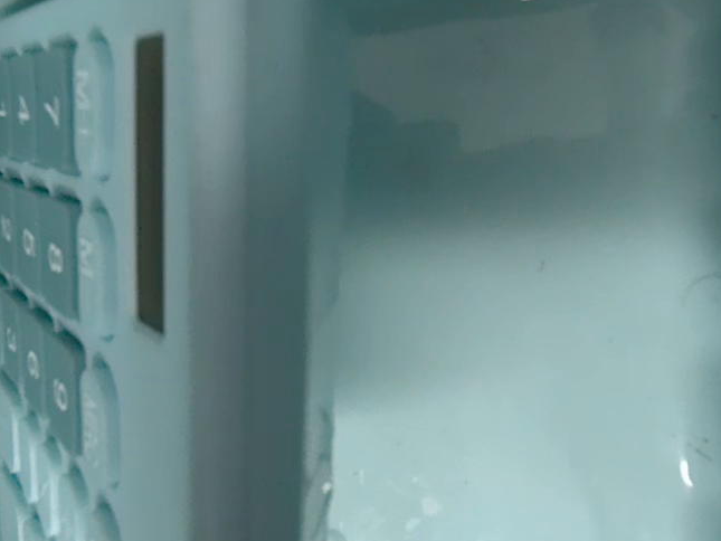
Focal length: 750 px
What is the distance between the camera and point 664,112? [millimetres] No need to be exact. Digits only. 155
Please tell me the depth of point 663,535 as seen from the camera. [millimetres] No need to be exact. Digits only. 168
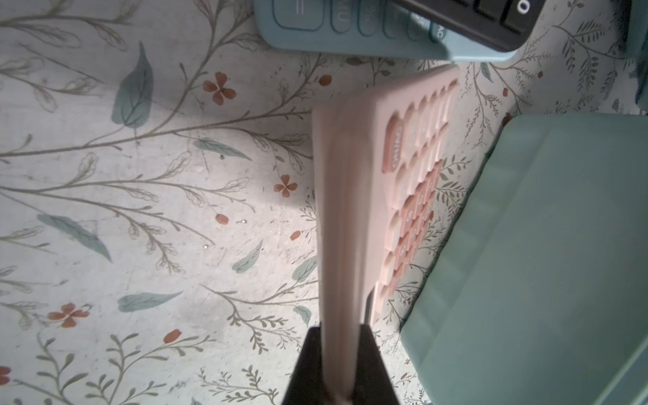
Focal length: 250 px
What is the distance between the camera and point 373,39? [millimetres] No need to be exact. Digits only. 127
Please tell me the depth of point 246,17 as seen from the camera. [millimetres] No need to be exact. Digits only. 121
